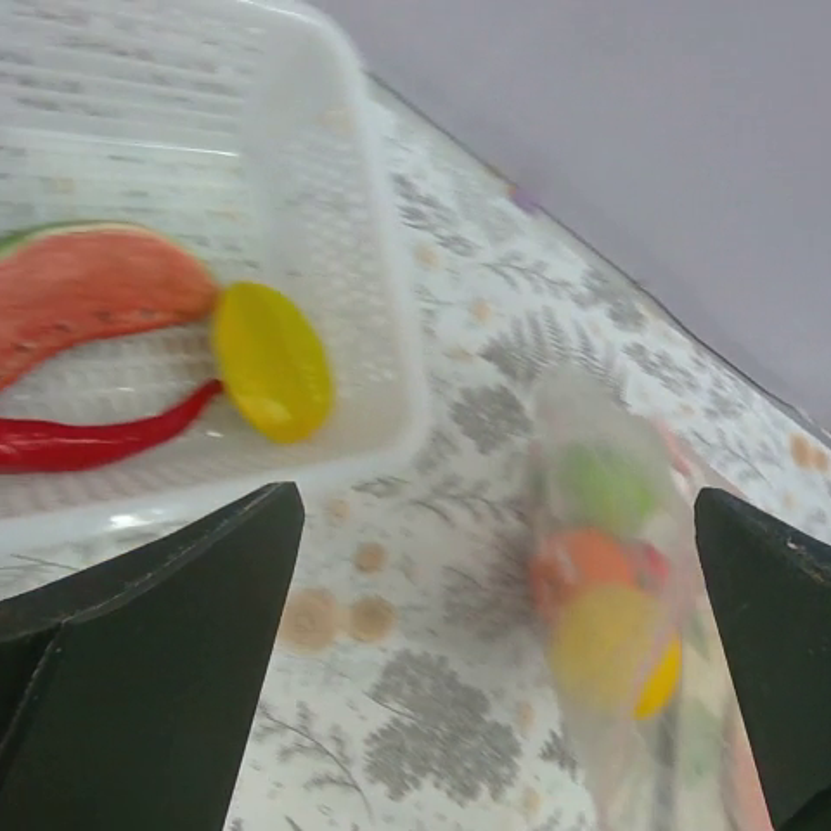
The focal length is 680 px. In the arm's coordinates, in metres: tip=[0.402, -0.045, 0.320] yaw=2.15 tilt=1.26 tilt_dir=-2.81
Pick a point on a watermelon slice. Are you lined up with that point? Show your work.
Watermelon slice: at (49, 289)
Going straight down, the gripper lands at: (179, 575)
Offset right in the picture: about -0.088 m
Offset up in the picture: about 0.130 m
Picture right, in the arm's axes = (cos(yaw), sin(yaw)) = (cos(2.15), sin(2.15)) = (-0.547, 0.837)
Picture up, in the arm's axes = (-sin(yaw), cos(yaw)) = (-0.837, -0.547)
Move = offset right * picture right + offset up * picture up = -0.088 * (-0.547, 0.837) + 0.130 * (-0.837, -0.547) = (-0.061, -0.145) m
New position = tip + move = (0.402, -0.045) + (-0.061, -0.145) = (0.341, -0.190) m
Length of the move = sqrt((-0.061)^2 + (-0.145)^2) = 0.157 m
Lined up (within 0.02 m)? 0.157 >= 0.02, so no
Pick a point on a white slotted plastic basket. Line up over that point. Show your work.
White slotted plastic basket: at (206, 122)
Going straight down, the gripper lands at: (179, 575)
Offset right in the picture: about -0.030 m (measured parallel to the ground, though from here the point appears right of the landing spot)
Offset up in the picture: about 0.265 m
Picture right, in the arm's axes = (cos(yaw), sin(yaw)) = (cos(2.15), sin(2.15)) = (-0.547, 0.837)
Picture up, in the arm's axes = (-sin(yaw), cos(yaw)) = (-0.837, -0.547)
Move = offset right * picture right + offset up * picture up = -0.030 * (-0.547, 0.837) + 0.265 * (-0.837, -0.547) = (-0.205, -0.170) m
New position = tip + move = (0.402, -0.045) + (-0.205, -0.170) = (0.197, -0.215) m
Length of the move = sqrt((-0.205)^2 + (-0.170)^2) = 0.266 m
Lined up already (within 0.02 m)? 0.266 >= 0.02, so no
